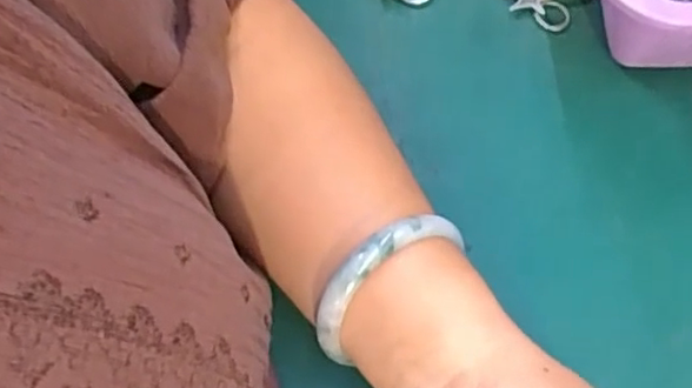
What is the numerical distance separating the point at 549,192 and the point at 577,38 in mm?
102

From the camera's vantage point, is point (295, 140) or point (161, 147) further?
point (295, 140)

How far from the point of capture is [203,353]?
0.220m

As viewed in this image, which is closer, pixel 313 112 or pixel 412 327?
pixel 412 327

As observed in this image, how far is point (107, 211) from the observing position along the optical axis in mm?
207

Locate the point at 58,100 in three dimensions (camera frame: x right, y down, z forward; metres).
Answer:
(-0.077, -0.025, 0.207)

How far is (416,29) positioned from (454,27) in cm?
2.1

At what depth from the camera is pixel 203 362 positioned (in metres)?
0.219

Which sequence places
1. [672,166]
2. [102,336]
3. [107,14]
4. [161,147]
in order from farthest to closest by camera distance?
[672,166] → [161,147] → [107,14] → [102,336]

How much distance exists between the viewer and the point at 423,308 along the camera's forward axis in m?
0.246

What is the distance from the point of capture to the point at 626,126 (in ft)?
1.203

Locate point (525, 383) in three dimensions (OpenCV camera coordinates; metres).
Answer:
(0.057, 0.060, 0.220)

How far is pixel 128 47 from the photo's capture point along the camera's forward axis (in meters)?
0.231

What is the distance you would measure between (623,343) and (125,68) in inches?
9.45

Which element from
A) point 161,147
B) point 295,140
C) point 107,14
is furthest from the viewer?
point 295,140

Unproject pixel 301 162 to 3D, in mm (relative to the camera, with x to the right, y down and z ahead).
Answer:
(-16, -12, 280)

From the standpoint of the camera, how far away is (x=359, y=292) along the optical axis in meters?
0.257

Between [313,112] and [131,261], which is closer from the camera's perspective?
[131,261]

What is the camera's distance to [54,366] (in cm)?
18.1

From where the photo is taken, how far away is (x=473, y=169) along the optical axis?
0.357m

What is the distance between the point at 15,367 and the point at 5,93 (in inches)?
2.69

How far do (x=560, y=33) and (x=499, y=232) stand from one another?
0.421 feet

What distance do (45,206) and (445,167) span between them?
210 mm
